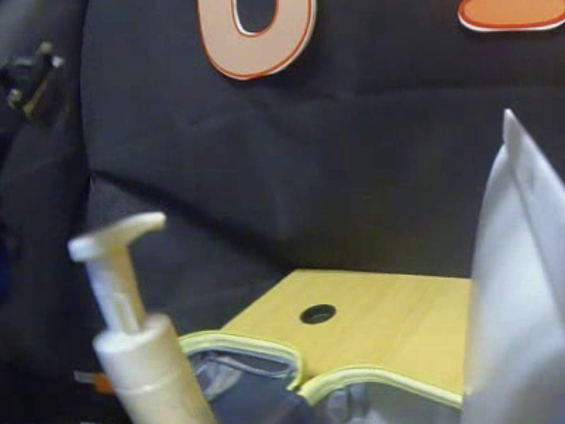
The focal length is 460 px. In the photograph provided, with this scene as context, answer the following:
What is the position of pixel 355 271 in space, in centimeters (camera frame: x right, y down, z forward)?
(11.8, 10.6, 73.1)

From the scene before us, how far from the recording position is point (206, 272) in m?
0.767

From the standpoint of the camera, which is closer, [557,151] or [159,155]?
[557,151]

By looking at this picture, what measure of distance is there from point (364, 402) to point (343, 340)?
19.4 centimetres

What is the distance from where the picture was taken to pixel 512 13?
0.423m

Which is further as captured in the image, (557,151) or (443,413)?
(557,151)

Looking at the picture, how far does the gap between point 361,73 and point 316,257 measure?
0.337 meters

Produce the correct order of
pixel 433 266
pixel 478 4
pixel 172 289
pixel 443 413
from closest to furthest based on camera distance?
pixel 443 413
pixel 478 4
pixel 433 266
pixel 172 289

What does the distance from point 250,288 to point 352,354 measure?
0.936 ft

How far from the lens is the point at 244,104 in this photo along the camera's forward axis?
0.684 meters

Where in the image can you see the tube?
[530, 392]

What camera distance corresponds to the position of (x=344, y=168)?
25.22 inches

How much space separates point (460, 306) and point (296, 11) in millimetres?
496

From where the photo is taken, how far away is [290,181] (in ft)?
2.305

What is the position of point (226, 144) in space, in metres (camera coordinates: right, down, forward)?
(-0.093, -0.119, 0.717)

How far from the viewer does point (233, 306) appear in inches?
30.51

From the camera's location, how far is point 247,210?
2.423 feet

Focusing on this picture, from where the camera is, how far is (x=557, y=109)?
442mm
